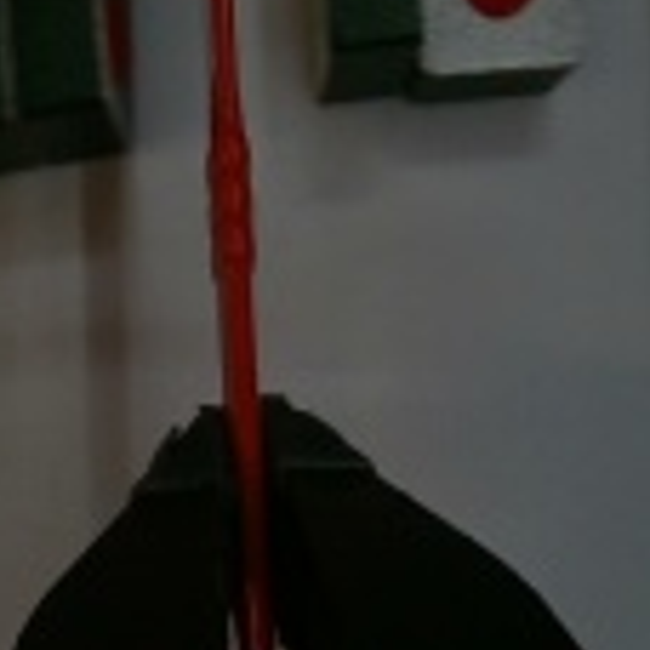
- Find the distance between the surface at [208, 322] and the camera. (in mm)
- 224 mm, roughly.
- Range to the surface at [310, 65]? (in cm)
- About 22.9 cm.
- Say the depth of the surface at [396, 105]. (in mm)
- 231 mm from the camera.
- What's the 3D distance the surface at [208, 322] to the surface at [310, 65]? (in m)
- About 0.055 m, straight-line.
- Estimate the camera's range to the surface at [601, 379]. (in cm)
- That's 23.1 cm.
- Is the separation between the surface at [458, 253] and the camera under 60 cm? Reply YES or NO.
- YES
